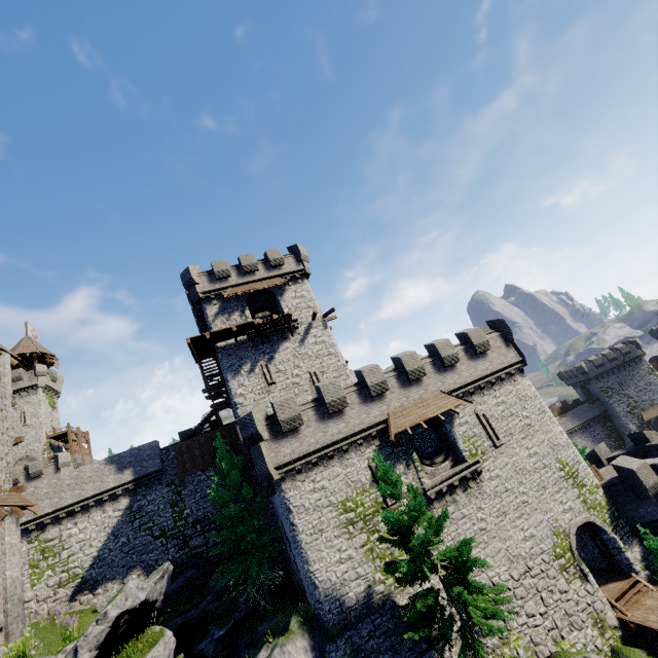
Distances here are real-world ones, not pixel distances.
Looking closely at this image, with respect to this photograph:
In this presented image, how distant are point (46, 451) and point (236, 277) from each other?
140 feet

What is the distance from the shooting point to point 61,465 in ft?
142

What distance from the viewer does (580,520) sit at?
2033 centimetres

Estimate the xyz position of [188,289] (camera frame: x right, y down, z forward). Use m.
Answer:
(-12.28, -3.46, 28.78)

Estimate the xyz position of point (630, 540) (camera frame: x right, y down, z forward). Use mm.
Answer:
(18774, 13145, 20469)

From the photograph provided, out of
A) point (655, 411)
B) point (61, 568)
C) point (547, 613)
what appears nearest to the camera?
point (547, 613)

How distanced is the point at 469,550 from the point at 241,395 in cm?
1777

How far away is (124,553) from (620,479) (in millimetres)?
36205

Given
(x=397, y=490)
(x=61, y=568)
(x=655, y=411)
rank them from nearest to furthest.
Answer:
(x=397, y=490)
(x=61, y=568)
(x=655, y=411)

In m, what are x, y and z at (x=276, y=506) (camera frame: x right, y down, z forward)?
(-3.80, 12.74, 23.64)

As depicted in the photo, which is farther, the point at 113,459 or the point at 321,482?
the point at 113,459

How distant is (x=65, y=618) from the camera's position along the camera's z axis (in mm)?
21141

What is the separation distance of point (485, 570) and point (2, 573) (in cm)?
2420

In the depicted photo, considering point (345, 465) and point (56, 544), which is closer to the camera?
point (345, 465)

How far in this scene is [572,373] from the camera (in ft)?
215

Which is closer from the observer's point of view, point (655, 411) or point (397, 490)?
point (397, 490)

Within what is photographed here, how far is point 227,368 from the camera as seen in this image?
26.3 metres

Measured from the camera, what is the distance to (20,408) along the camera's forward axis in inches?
1923

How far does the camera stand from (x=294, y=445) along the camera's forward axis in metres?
19.0

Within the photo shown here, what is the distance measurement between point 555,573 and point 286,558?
63.8 feet

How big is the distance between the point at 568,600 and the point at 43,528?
118ft

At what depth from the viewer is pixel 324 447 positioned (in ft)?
63.2

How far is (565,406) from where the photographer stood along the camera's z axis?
2470 inches
